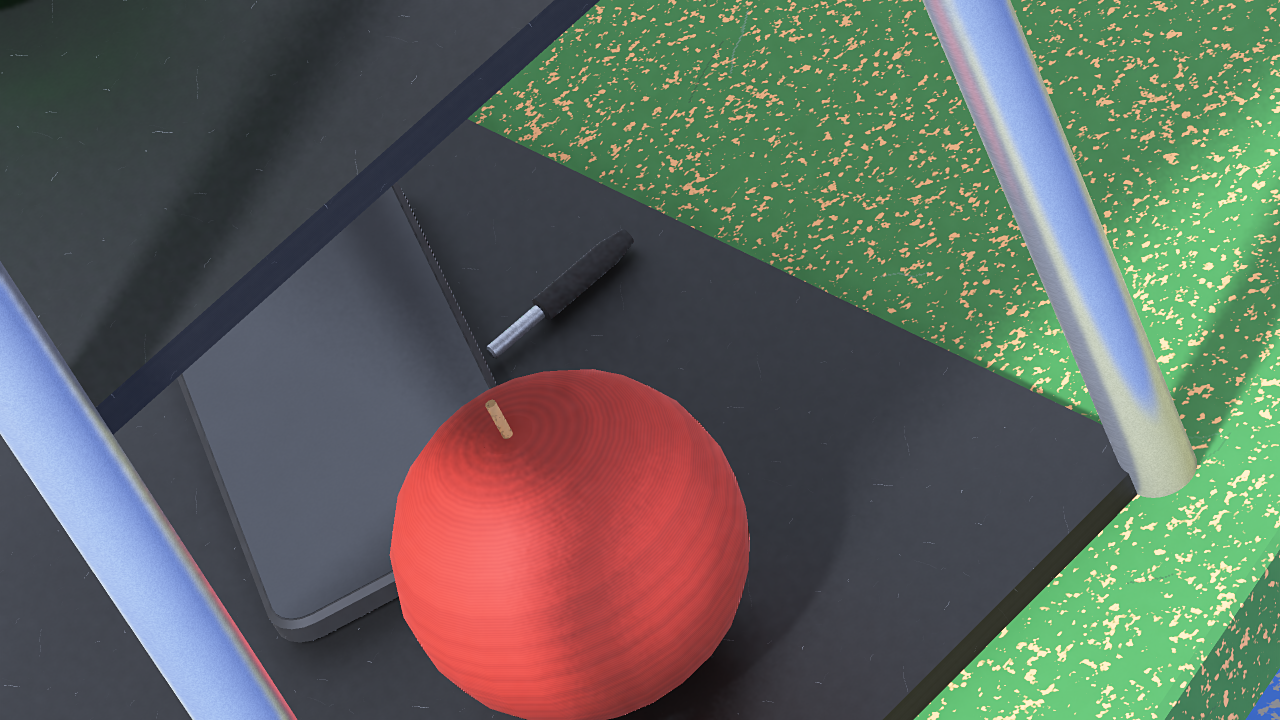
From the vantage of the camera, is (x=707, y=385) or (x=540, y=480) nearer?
(x=540, y=480)

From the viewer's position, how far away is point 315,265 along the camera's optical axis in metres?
1.116

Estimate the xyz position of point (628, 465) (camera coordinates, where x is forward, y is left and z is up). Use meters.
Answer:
(0.923, 0.003, -0.023)

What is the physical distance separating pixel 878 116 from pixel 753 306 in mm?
77

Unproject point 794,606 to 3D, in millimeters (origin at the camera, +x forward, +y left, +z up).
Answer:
(970, -36, -57)

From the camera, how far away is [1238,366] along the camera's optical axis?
0.983 meters

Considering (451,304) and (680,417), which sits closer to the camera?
(680,417)

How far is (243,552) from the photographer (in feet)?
3.466

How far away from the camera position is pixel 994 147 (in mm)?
893

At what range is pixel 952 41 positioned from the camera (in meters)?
0.873

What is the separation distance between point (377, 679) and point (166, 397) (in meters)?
0.142

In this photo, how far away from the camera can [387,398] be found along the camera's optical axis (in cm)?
106.5

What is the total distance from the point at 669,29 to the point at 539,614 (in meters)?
0.285

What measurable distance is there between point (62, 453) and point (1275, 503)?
0.316m

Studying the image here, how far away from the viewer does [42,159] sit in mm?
828

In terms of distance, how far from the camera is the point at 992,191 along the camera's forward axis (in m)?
1.060

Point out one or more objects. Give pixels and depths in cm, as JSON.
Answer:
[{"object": "phone", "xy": [333, 414], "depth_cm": 106.9}]

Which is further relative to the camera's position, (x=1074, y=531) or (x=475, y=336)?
(x=475, y=336)
